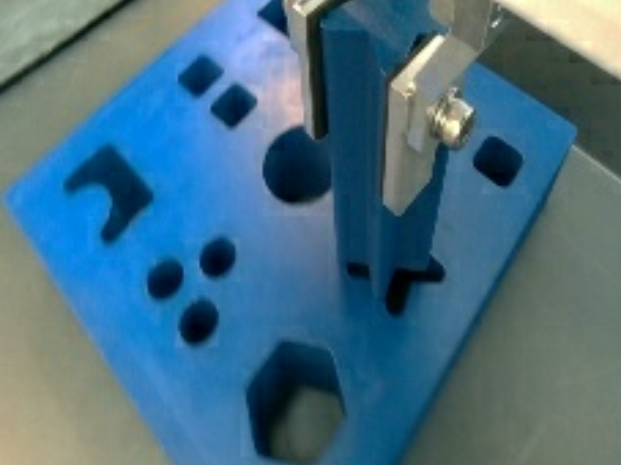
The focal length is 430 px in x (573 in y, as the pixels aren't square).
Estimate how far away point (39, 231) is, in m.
0.22
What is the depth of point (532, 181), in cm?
21.9
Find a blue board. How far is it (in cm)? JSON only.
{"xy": [212, 296], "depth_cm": 20.0}
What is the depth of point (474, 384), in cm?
22.5
